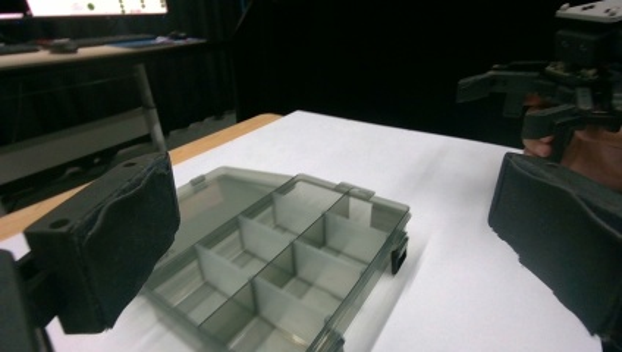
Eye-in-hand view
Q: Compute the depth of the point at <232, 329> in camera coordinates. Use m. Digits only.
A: 0.224
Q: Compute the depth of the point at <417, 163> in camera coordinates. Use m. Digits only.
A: 0.476
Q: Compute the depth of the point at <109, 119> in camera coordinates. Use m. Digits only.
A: 1.657
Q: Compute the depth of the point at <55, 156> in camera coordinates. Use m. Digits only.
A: 1.525
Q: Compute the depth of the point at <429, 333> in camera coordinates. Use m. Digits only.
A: 0.229
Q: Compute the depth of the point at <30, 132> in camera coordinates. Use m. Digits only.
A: 1.578
